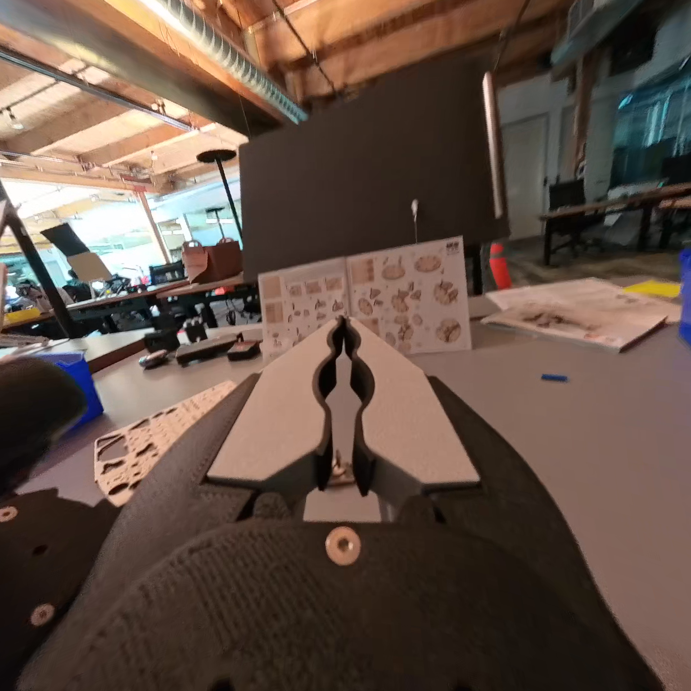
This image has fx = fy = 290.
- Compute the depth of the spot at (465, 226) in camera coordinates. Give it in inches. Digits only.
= 17.5
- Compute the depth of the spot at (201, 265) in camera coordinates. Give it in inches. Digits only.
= 87.8
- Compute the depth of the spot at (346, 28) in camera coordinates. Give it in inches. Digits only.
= 133.5
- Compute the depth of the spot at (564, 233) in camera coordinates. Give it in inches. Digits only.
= 149.5
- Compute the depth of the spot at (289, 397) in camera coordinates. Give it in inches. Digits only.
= 3.4
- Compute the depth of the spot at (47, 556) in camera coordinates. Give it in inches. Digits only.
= 4.4
